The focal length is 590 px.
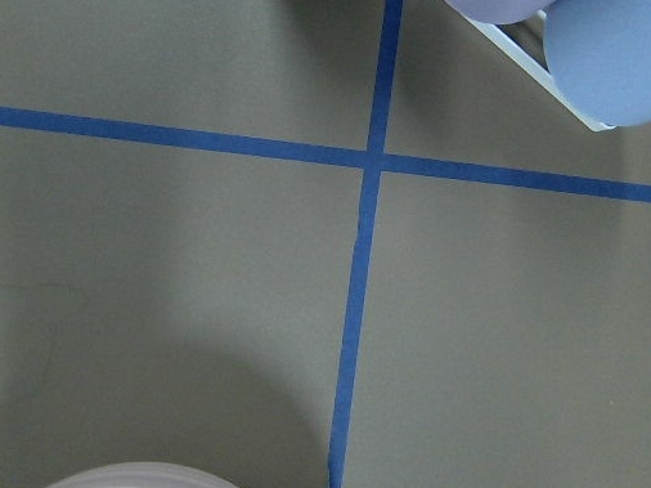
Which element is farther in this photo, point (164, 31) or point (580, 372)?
point (580, 372)

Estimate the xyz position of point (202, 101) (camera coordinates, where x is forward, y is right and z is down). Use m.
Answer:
(0.327, -0.068, -0.079)

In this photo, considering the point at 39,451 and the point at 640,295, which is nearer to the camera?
the point at 39,451

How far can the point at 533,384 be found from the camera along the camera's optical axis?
366mm

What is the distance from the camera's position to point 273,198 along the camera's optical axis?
0.337 m

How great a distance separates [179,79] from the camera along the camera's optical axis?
32.4cm

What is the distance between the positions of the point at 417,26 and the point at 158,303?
21.4 centimetres

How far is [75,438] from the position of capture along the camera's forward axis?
0.335 metres

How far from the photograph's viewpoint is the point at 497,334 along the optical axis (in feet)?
1.183

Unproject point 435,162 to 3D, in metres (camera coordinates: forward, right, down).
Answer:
(0.346, 0.063, -0.047)

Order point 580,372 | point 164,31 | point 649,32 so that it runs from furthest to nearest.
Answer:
point 580,372 → point 164,31 → point 649,32

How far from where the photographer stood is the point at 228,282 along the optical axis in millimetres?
338

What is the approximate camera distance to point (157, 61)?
322 mm

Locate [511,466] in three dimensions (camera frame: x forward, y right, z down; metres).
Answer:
(0.370, 0.113, 0.135)

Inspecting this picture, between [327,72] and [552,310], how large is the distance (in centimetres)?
19.4

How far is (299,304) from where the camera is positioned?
0.344 m

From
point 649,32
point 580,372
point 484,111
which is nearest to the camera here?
point 649,32

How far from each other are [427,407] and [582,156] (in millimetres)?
174

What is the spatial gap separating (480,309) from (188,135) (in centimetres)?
19.7

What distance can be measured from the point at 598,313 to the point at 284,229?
196 millimetres

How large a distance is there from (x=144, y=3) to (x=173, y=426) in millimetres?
238

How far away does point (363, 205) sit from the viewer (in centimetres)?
34.4
